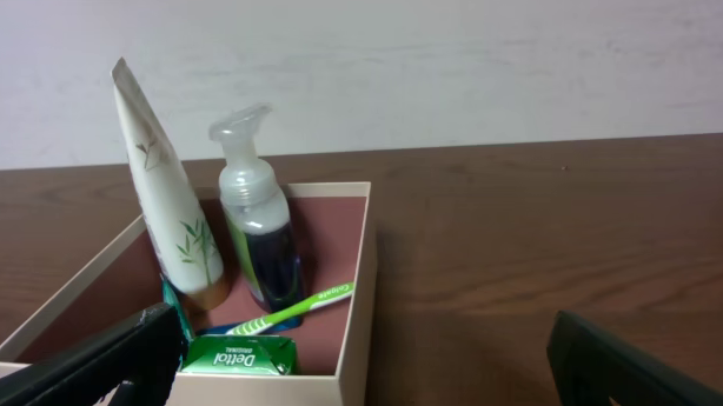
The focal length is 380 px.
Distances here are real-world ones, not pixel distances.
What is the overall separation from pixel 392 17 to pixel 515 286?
370 millimetres

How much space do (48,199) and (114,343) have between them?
63.8cm

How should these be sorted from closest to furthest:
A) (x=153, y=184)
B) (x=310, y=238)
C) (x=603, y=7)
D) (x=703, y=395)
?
(x=703, y=395) < (x=153, y=184) < (x=310, y=238) < (x=603, y=7)

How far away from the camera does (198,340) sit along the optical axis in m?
0.198

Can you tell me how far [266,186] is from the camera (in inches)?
10.91

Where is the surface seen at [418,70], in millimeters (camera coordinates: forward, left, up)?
(534, -80, 187)

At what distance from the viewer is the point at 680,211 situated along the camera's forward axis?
1.332ft

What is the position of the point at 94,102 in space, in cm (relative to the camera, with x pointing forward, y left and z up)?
(59.8, 42.3, 15.9)

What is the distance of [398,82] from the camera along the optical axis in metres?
0.546

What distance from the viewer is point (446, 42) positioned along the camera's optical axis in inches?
20.16

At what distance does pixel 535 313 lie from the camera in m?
0.307

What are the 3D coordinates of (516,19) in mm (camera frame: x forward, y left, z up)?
(492, -202, 239)

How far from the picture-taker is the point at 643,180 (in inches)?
18.33

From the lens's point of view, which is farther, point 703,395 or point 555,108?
point 555,108

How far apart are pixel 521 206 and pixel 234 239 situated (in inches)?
12.48

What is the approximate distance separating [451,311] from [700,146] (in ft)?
1.576

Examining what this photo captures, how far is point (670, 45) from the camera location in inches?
19.51

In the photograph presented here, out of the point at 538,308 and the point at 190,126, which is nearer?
the point at 538,308

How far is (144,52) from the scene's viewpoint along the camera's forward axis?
549 millimetres

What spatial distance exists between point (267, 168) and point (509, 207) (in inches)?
11.36

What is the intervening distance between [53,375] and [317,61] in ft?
1.726

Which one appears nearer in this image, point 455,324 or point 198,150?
point 455,324

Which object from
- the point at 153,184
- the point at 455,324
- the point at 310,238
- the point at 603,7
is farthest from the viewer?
the point at 603,7
